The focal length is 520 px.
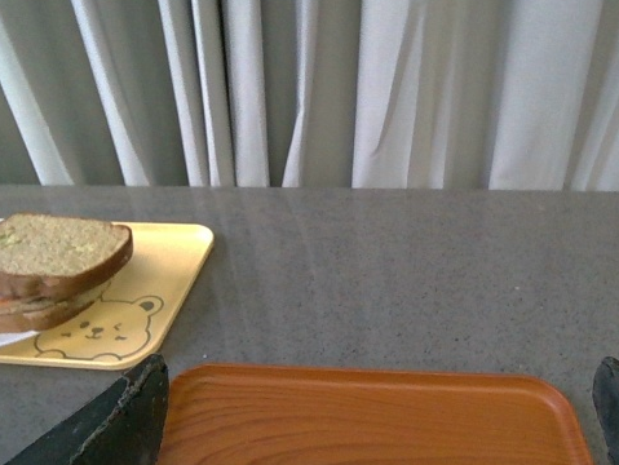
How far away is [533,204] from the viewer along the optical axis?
25.48 inches

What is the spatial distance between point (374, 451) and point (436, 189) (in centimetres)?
42.5

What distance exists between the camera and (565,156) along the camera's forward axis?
2.056 feet

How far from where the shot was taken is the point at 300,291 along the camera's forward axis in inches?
20.23

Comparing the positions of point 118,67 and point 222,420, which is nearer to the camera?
point 222,420

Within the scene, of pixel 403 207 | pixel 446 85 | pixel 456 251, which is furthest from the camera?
pixel 403 207

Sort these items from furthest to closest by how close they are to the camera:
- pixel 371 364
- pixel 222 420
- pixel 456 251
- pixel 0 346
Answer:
pixel 456 251 > pixel 0 346 > pixel 371 364 > pixel 222 420

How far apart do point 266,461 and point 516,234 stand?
0.395 metres

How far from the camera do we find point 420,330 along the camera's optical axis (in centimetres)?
45.5

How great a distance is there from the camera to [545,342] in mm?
432

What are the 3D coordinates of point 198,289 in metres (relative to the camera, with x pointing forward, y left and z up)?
(0.523, 0.111, -0.058)

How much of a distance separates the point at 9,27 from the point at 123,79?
0.137 m

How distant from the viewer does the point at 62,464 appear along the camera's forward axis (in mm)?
69

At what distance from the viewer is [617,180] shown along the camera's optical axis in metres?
0.639

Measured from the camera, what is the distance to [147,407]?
0.089 meters

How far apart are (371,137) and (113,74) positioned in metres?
0.331

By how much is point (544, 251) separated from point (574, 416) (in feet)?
0.805

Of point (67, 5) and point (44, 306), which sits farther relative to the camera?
point (67, 5)

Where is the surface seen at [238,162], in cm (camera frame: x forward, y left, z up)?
(71.1, 9.5, 9.5)

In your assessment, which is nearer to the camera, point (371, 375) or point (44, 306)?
point (371, 375)

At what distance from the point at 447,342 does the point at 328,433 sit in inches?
5.52

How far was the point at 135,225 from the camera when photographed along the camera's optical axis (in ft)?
2.044

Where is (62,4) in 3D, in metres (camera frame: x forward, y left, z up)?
(0.650, 0.299, 0.276)
